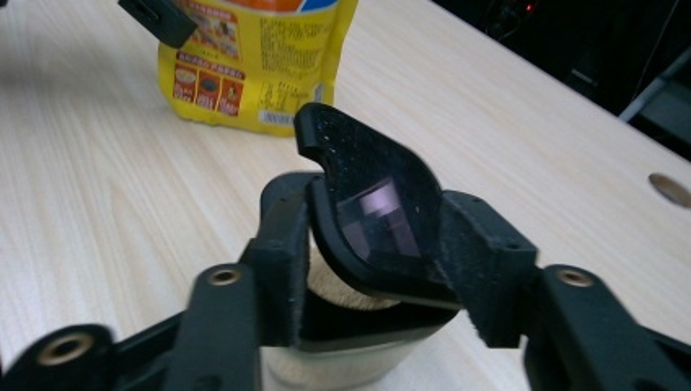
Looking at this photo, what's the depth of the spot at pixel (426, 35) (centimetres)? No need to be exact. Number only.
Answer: 49
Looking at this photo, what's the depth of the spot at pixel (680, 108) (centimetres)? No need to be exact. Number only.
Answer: 125
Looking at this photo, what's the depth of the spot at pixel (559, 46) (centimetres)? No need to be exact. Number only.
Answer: 162
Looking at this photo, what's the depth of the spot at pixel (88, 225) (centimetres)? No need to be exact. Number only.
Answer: 21
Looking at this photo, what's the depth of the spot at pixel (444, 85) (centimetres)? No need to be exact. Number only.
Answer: 40
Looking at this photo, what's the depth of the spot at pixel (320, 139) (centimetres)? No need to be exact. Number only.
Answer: 13
